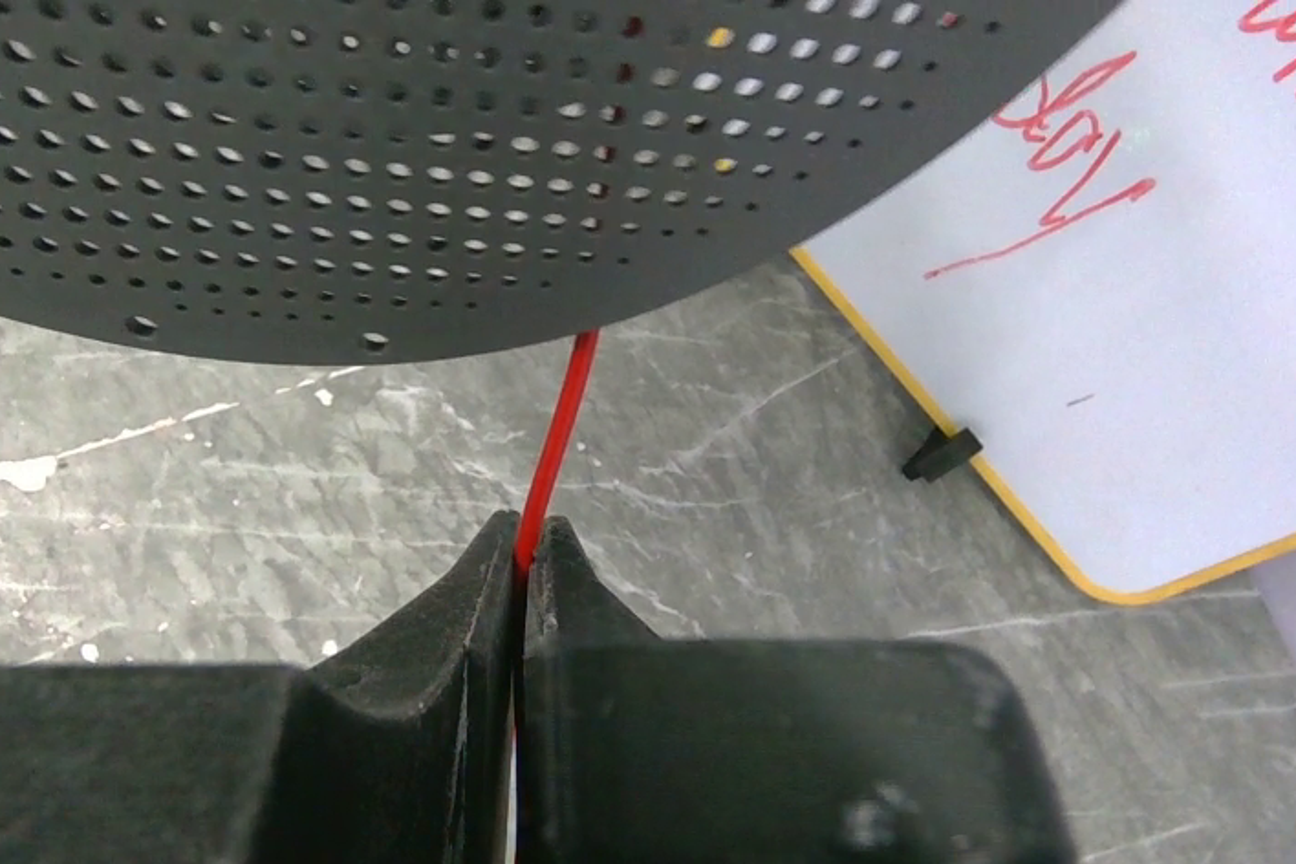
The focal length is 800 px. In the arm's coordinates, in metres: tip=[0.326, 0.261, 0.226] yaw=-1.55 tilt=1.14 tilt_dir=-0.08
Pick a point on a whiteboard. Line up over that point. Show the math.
Whiteboard: pixel (1079, 282)
Going straight down, the gripper lands at: (455, 599)
Offset right in the image ≈ 0.265 m
Offset up in the image ≈ 0.135 m
Image right, in the arm's axes = (cos(yaw), sin(yaw)) = (cos(-1.55), sin(-1.55)) = (0.021, -1.000)
Image up, in the arm's axes = (-sin(yaw), cos(yaw)) = (1.000, 0.021)
Move = offset right * image right + offset up * image up = 0.265 * (0.021, -1.000) + 0.135 * (1.000, 0.021) = (0.141, -0.262) m
Goal = tip + move = (0.326, 0.261) + (0.141, -0.262) = (0.467, -0.001) m
Length of the move = sqrt(0.141^2 + (-0.262)^2) = 0.298 m
Lined up to begin with (within 0.02 m)? 0.298 >= 0.02, so no
